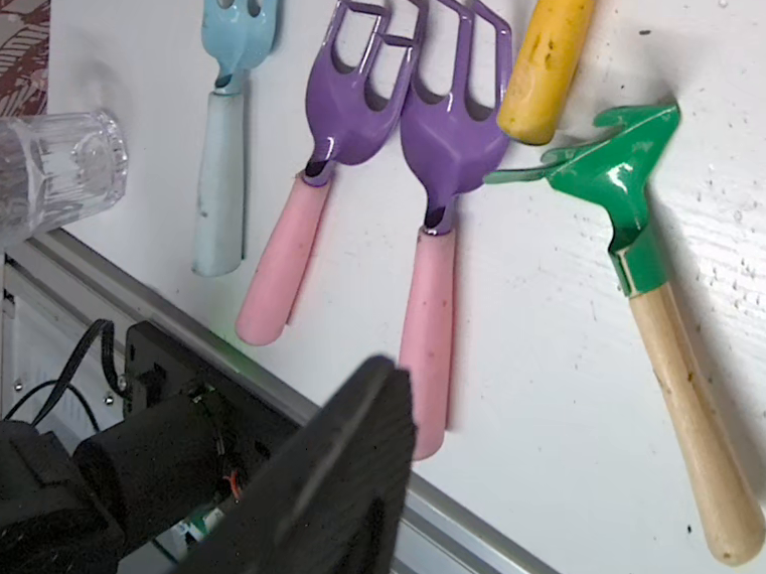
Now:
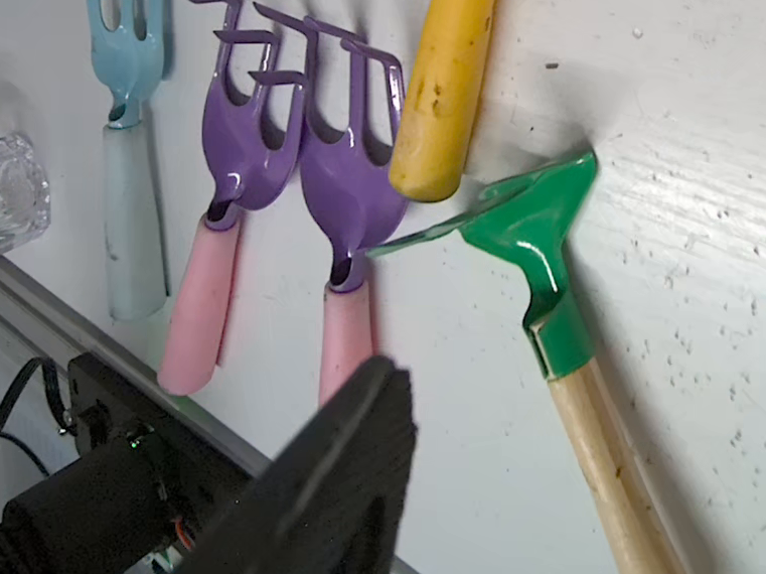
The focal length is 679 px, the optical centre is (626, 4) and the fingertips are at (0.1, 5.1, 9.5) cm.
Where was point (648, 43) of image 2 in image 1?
[731, 11]
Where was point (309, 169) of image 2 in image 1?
[409, 128]
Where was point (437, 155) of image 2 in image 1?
[544, 102]
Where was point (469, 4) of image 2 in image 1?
out of view
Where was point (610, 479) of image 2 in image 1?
[682, 383]
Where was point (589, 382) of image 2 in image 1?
[665, 300]
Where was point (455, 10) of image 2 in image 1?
out of view
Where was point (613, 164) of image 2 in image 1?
[694, 114]
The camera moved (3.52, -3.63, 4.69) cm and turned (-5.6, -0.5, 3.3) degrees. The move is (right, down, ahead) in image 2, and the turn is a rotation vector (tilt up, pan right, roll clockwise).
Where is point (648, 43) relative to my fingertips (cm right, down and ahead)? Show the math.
Same point in image 1: (731, 11)
Lens distortion: small
With the camera's turn undone = (731, 11) rotated by (5.6, 0.5, -3.3) degrees = (736, -62)
Disparity in y = -62 − 43 = -105 px
Pixels from centre = -62 − 4 = -66 px
Depth = (focal length × move down − pixels from centre × move ahead) ÷ disparity = (679 × (-3.63) − (-66) × 4.69) ÷ (-105) = (-2464.77 − (-309.54)) ÷ (-105) = -2155.23 ÷ (-105) = 20.5 cm
Right of the camera = (x − centre x) × depth ÷ focal length = (648 − 626) × 20.5 ÷ 679 = 0.7 cm
Down from the camera = (y − centre y) × depth ÷ focal length = (43 − 4) × 20.5 ÷ 679 = 1.2 cm
Offset = (right, down, depth) − fingertips = (0.7, 1.2, 20.5) − (0.1, 5.1, 9.5) = (0.6, -3.9, 11.0) cm
Between the fingers? no
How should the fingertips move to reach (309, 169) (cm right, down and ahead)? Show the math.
Same point in image 1: (409, 128)
Lens distortion: small
With the camera's turn undone = (409, 128) rotated by (5.6, 0.5, -3.3) degrees = (424, 72)
Disparity in x = 424 − 309 = 115 px
Pixels from centre = 424 − 626 = -202 px
Depth = (focal length × move right − pixels from centre × move ahead) ÷ disparity = (679 × 3.52 − (-202) × 4.69) ÷ 115 = (2390.08 − (-947.38)) ÷ 115 = 3337.46 ÷ 115 = 29.0 cm
Right of the camera ≈ -13.6 cm
Down from the camera ≈ 6.6 cm
Offset = (right, down, depth) − fingertips = (-13.6, 6.6, 29.0) − (0.1, 5.1, 9.5) = (-13.7, 1.5, 19.5) cm
Between the fingers? no
